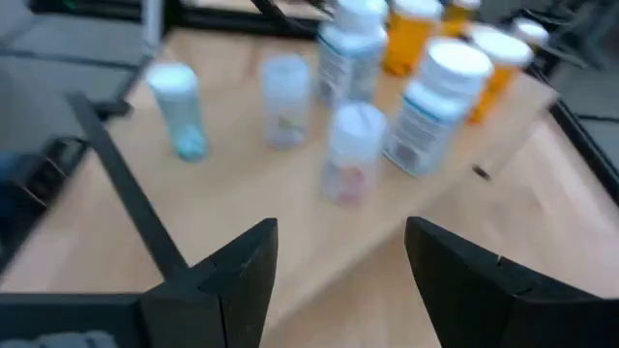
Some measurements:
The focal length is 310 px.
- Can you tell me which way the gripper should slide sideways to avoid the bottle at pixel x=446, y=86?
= left
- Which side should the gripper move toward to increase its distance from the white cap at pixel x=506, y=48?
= left
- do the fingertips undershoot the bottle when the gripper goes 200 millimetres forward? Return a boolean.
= False
